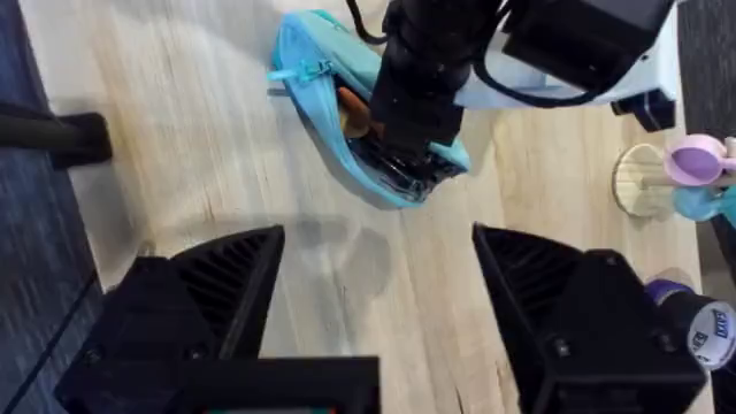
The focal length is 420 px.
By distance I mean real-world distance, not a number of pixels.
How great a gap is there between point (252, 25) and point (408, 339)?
392mm

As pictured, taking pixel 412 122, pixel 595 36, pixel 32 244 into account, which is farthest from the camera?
pixel 32 244

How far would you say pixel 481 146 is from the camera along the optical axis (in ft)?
1.688

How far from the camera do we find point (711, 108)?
1.560m

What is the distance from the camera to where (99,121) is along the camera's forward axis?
396 millimetres

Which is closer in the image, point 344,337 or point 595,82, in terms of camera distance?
point 595,82

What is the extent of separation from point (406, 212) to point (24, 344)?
3.965ft

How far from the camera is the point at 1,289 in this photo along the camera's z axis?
1098mm

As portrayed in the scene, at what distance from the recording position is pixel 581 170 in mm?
558

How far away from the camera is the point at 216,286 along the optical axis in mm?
141

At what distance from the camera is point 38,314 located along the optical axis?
112.2 cm

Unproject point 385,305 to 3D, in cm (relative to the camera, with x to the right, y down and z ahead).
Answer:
(1.5, 12.2, 49.5)

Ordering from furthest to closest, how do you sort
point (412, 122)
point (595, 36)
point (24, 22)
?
1. point (24, 22)
2. point (412, 122)
3. point (595, 36)

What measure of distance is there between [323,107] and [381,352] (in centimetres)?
29.3

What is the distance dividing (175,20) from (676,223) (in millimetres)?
699

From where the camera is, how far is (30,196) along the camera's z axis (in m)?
1.100

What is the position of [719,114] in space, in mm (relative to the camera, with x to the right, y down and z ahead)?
(1297, -326, 1575)

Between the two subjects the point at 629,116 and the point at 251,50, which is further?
the point at 629,116

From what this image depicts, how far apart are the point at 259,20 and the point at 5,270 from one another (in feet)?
3.721

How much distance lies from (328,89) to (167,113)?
170 millimetres

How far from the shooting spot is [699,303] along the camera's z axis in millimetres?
548

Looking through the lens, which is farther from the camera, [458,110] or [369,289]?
[369,289]

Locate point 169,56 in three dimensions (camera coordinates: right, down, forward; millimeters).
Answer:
(-200, -142, 413)
